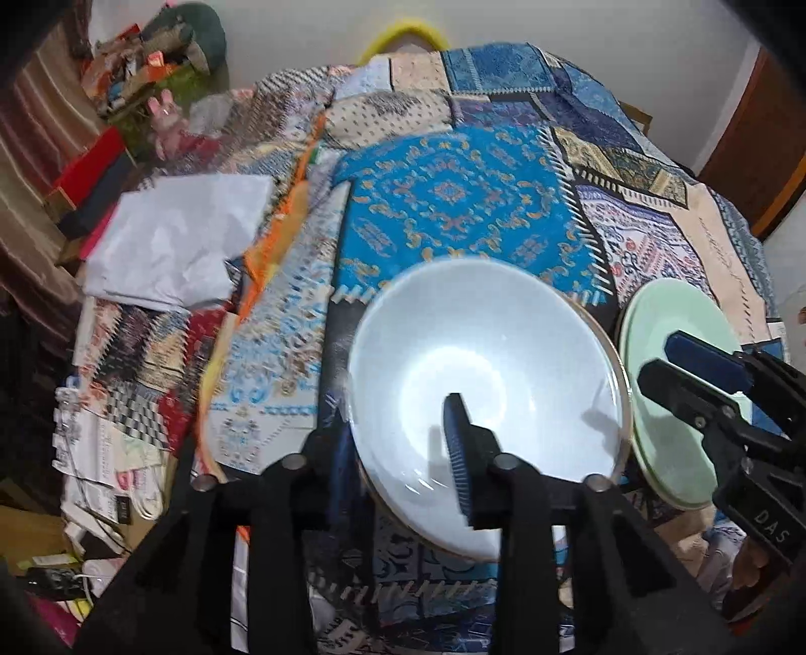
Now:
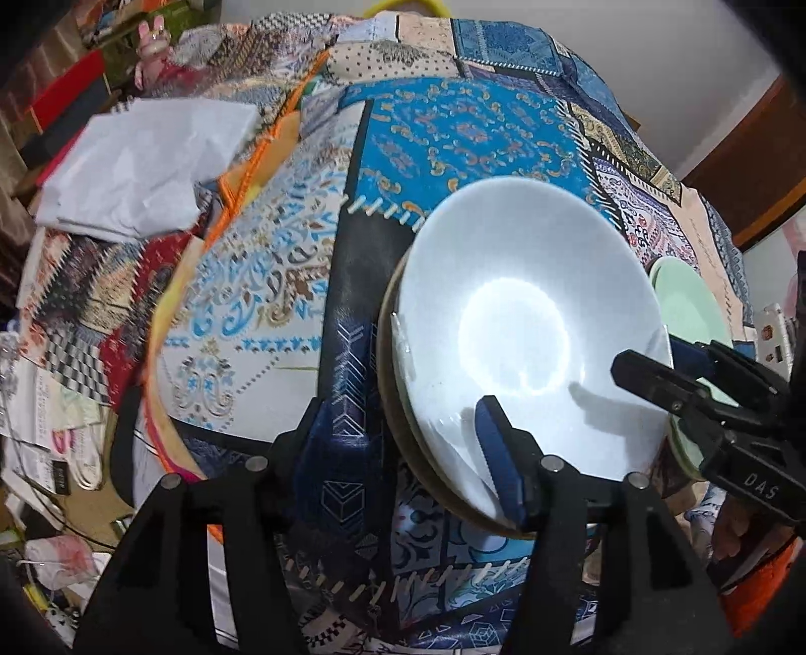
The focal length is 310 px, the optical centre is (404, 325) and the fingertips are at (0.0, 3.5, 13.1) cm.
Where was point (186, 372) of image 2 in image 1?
[227, 429]
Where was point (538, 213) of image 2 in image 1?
[474, 292]
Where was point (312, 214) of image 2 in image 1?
[307, 304]
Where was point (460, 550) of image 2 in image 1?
[434, 569]
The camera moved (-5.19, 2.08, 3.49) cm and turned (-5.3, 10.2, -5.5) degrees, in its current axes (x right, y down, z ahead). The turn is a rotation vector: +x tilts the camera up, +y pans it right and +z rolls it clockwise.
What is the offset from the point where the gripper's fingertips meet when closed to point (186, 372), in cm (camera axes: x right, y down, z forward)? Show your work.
In image 1: (227, 429)
Lens distortion: too large to triangulate
Depth by eye ≈ 14.2 cm
Right of the camera ≈ -12.3 cm
Down from the camera ≈ 2.6 cm
From the fingertips = (right, down, depth) - fingertips = (-12.3, 2.6, 14.2) - (0.0, 3.5, 13.1) = (-12.3, -0.9, 1.1) cm
Would closing now pinch that exact spot? no
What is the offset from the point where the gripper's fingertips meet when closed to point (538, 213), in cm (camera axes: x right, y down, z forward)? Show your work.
In image 1: (474, 292)
Lens distortion: too large to triangulate
Depth by eye ≈ 13.0 cm
Right of the camera ≈ 6.3 cm
Down from the camera ≈ -5.3 cm
From the fingertips = (right, down, depth) - fingertips = (6.3, -5.3, 13.0) - (0.0, 3.5, 13.1) = (6.3, -8.8, -0.1) cm
Would closing now pinch that exact spot? no
